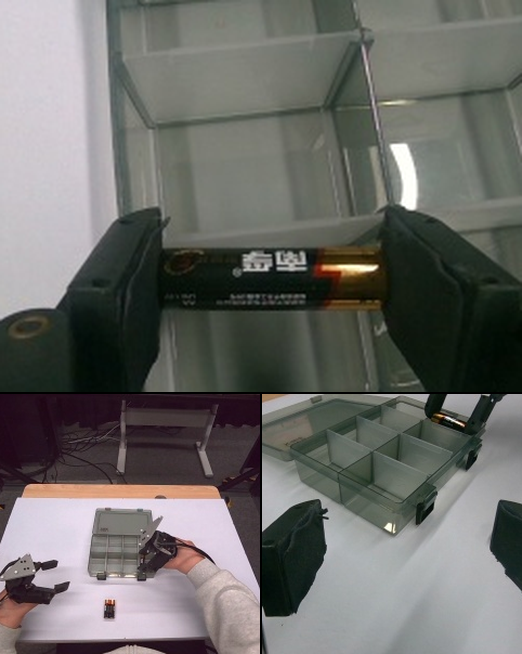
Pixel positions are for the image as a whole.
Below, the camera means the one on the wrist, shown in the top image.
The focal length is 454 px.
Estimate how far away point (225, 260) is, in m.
0.086
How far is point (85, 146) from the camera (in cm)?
15.7
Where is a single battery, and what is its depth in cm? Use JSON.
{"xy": [271, 278], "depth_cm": 8.4}
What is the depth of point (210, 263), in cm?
8.6
